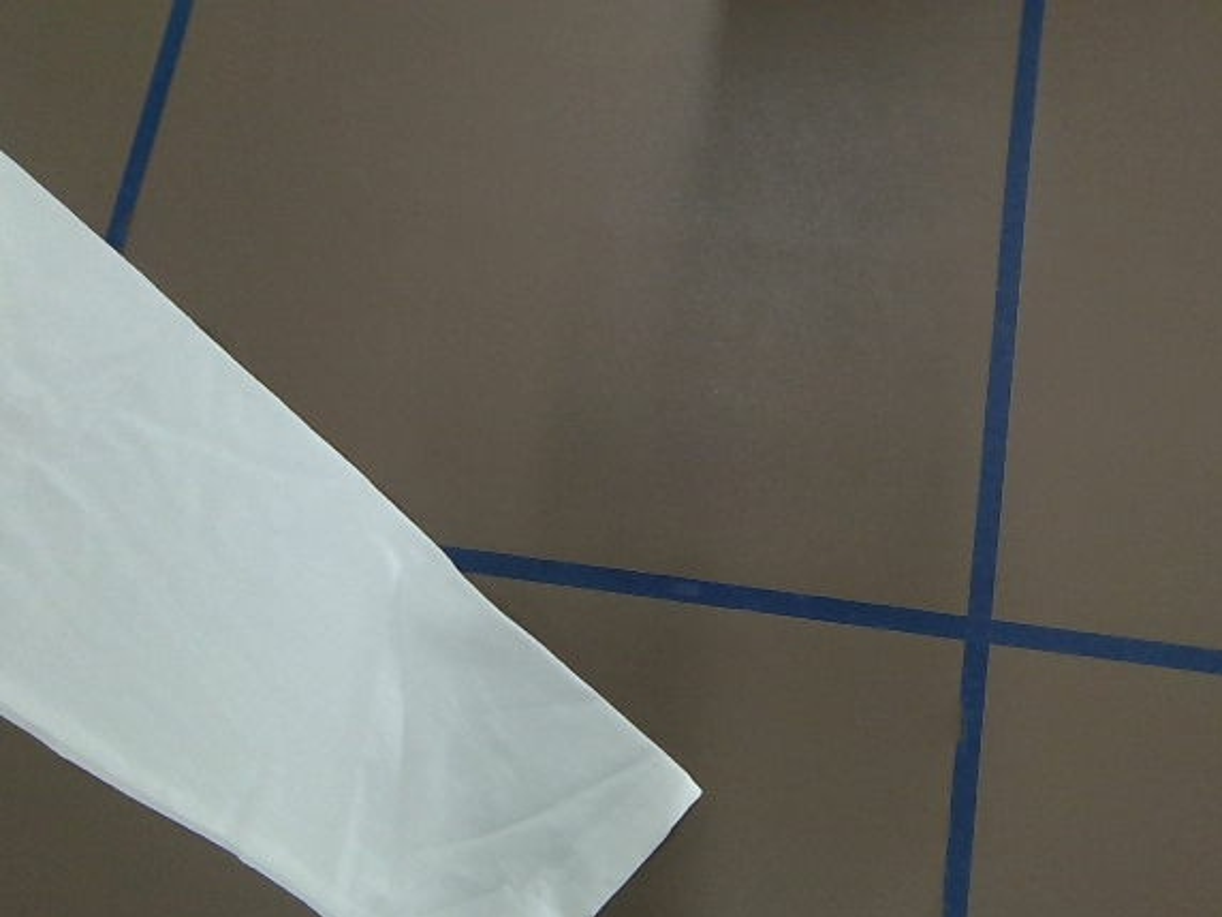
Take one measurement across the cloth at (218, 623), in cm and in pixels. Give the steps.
Real span ≈ 16.0 cm
Opposite edges: (88, 768), (357, 470)
Apparent span = √((357 - 88)² + (768 - 470)²) = 401 px
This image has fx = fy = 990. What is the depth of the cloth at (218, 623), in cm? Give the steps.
Depth = focal length · real span / apparent span = 990 · 16.0 / 401 = 39.5 cm
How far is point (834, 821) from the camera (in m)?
0.39
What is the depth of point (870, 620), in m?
0.40
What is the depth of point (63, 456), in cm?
42.5
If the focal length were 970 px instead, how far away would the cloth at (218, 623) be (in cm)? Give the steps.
Depth = focal length · real span / apparent span = 970 · 16.0 / 401 = 38.7 cm
